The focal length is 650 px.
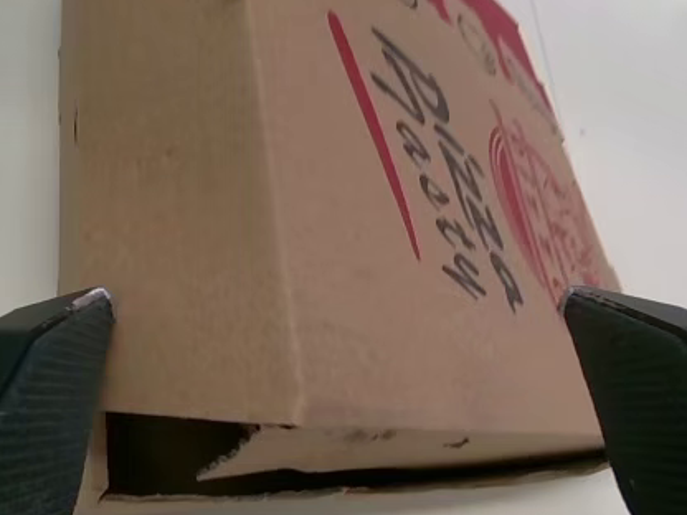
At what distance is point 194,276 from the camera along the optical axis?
98mm

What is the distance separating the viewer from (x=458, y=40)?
8.30 inches

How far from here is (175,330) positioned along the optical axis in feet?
0.315

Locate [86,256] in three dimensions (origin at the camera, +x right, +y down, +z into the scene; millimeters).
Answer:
(-46, 0, 111)

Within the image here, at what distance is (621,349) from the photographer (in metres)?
0.089

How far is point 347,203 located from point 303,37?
0.035 meters

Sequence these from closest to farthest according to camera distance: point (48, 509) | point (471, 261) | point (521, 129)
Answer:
point (48, 509) → point (471, 261) → point (521, 129)

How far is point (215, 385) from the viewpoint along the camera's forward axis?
0.090 meters

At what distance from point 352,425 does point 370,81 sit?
82 millimetres

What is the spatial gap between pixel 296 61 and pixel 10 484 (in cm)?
8.4

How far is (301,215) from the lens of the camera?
0.100 meters

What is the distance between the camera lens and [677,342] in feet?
0.249

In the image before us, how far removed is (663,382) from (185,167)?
2.96 inches

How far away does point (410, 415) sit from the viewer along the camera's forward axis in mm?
105

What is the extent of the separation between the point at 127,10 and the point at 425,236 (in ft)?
0.251

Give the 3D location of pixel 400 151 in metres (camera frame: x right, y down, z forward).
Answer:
(0.012, -0.023, 0.143)

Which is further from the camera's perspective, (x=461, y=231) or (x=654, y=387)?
(x=461, y=231)

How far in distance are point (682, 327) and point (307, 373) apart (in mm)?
46

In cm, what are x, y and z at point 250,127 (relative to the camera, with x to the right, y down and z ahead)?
(-1.5, -2.1, 10.2)

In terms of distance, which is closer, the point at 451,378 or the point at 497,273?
the point at 451,378

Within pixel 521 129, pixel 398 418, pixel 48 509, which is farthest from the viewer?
pixel 521 129

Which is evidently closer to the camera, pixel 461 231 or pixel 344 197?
pixel 344 197

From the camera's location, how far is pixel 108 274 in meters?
0.107
